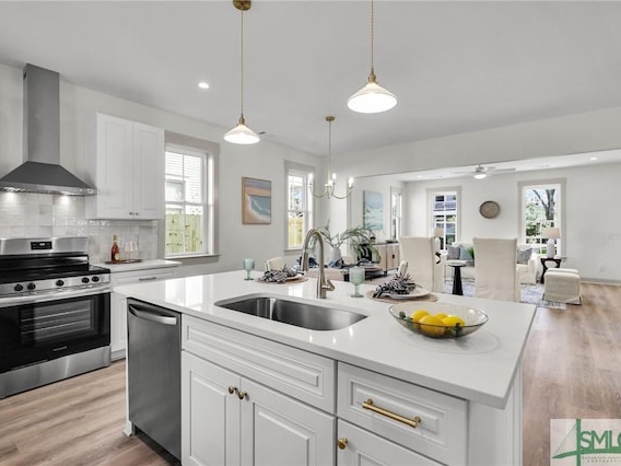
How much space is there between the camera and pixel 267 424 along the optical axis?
4.15ft

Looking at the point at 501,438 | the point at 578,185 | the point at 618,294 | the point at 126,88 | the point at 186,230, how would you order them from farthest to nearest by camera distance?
the point at 578,185, the point at 618,294, the point at 186,230, the point at 126,88, the point at 501,438

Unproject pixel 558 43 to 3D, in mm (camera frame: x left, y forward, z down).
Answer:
(-1923, 2581, -1473)

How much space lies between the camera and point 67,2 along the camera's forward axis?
216cm

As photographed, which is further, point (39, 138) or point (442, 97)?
point (442, 97)

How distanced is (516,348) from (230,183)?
4328mm

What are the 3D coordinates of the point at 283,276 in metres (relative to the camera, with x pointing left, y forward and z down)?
(0.18, 2.22, 0.29)

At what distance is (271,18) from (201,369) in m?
2.25

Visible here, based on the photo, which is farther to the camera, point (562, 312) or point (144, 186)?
point (562, 312)

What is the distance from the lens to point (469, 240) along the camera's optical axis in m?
8.85

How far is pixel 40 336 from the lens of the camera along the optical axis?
8.73ft

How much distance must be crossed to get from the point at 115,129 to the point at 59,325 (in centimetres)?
189

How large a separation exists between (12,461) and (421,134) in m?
5.33

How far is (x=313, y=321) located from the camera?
68.8 inches

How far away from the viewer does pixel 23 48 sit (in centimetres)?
269

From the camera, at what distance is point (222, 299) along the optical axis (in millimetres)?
1744

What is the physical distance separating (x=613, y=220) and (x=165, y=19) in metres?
8.90

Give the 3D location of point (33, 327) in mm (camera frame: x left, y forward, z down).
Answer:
(2164, 2622, 738)

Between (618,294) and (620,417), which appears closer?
(620,417)

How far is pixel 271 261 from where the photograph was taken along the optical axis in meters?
3.78

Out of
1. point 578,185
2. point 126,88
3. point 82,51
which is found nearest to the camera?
point 82,51

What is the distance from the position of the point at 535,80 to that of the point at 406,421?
3.61 meters

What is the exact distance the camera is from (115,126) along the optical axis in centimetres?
334
